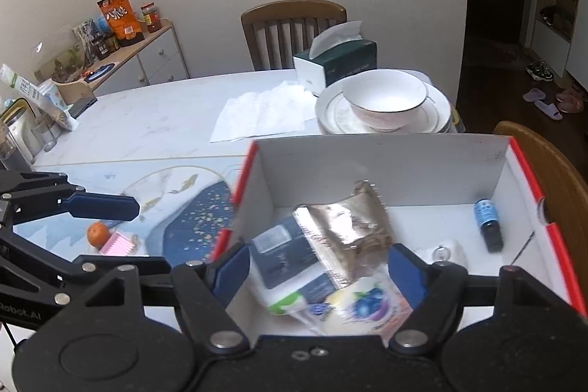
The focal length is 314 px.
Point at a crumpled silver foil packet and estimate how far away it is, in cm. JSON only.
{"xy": [351, 224], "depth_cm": 28.1}
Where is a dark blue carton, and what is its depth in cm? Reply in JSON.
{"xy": [285, 254], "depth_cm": 28.4}
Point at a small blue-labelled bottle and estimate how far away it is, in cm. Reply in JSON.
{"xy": [489, 224], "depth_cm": 31.4}
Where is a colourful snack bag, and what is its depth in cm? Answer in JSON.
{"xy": [364, 305], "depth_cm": 24.5}
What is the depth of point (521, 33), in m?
2.364
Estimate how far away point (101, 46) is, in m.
1.025
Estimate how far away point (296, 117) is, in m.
0.539
